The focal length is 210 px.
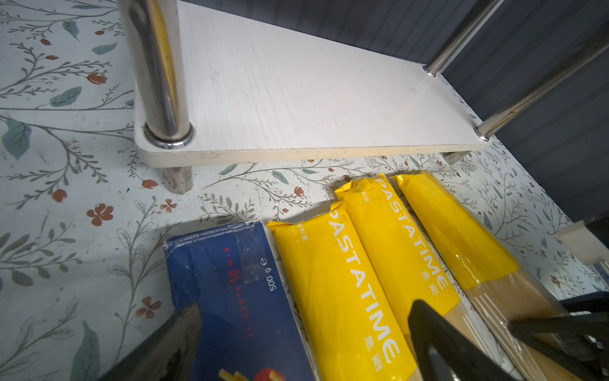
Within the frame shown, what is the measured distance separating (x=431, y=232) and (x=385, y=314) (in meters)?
0.135

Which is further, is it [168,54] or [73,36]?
[73,36]

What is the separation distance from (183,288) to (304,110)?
176 mm

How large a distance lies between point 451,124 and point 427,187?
0.127 metres

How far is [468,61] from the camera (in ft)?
2.210

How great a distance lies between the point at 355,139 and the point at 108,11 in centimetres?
35.4

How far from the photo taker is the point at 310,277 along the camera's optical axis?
0.182 metres

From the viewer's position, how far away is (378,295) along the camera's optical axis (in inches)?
7.64

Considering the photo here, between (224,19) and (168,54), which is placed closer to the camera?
(168,54)

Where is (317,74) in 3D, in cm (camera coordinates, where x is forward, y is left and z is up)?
(26.5, -1.5, 13.5)

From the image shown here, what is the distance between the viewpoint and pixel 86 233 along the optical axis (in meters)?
0.158

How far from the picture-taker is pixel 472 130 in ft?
1.193

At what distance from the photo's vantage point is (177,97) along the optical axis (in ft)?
0.415

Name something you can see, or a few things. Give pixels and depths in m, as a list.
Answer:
- dark blue cardboard spaghetti box (231, 290): 0.141 m

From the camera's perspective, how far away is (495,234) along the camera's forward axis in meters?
0.354

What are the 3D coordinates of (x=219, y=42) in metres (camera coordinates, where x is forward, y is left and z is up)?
(0.224, 0.089, 0.145)

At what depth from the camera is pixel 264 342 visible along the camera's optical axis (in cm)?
13.4

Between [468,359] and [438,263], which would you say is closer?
[468,359]
